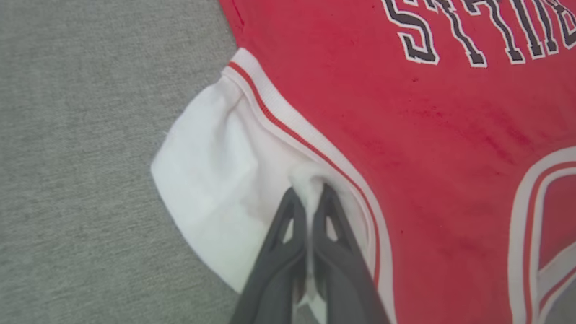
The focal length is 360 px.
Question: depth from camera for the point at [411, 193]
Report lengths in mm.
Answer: The point at [411, 193] sits about 169 millimetres away.

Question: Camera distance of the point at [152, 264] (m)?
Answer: The camera is 0.149 metres from the point at [152, 264].

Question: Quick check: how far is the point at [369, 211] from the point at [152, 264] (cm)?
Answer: Best guess: 9.5 centimetres.

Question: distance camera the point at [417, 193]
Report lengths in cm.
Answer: I'd estimate 16.9 centimetres.

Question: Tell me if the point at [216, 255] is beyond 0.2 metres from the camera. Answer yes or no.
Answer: No.

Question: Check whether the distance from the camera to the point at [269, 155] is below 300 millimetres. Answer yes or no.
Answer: Yes.

